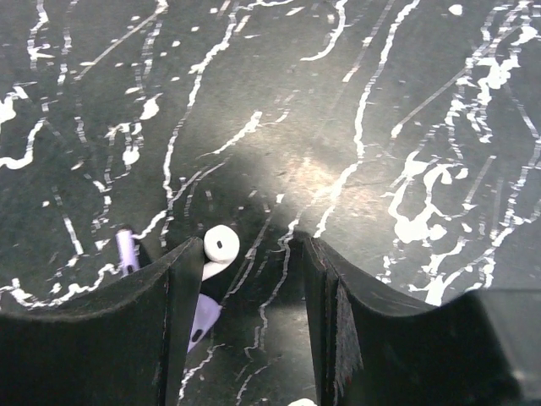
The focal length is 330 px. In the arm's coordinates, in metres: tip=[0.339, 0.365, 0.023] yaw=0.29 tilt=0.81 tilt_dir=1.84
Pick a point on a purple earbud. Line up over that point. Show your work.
Purple earbud: at (204, 317)
Going straight down, the gripper lands at: (253, 241)
Offset right in the picture ≈ -0.022 m
Offset up in the picture ≈ -0.032 m
Picture right, in the arm's axes = (cos(yaw), sin(yaw)) = (cos(0.29), sin(0.29)) = (0.958, 0.286)
Picture up, in the arm's axes = (-sin(yaw), cos(yaw)) = (-0.286, 0.958)
Move = offset right × picture right + offset up × picture up = -0.022 × (0.958, 0.286) + (-0.032) × (-0.286, 0.958) = (-0.012, -0.037) m
Goal = tip + move = (0.339, 0.365) + (-0.012, -0.037) = (0.327, 0.328) m
Length of the move = √((-0.012)² + (-0.037)²) = 0.039 m
Lined up to begin with (within 0.02 m)? 0.039 ≥ 0.02, so no
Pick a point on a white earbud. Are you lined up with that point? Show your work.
White earbud: at (221, 245)
Going straight down, the gripper lands at: (253, 241)
Offset right in the picture ≈ -0.015 m
Offset up in the picture ≈ -0.001 m
Picture right, in the arm's axes = (cos(yaw), sin(yaw)) = (cos(0.29), sin(0.29)) = (0.958, 0.286)
Picture up, in the arm's axes = (-sin(yaw), cos(yaw)) = (-0.286, 0.958)
Move = offset right × picture right + offset up × picture up = -0.015 × (0.958, 0.286) + (-0.001) × (-0.286, 0.958) = (-0.014, -0.005) m
Goal = tip + move = (0.339, 0.365) + (-0.014, -0.005) = (0.325, 0.360) m
Length of the move = √((-0.014)² + (-0.005)²) = 0.015 m
Lined up (within 0.02 m)? 0.015 < 0.02, so yes
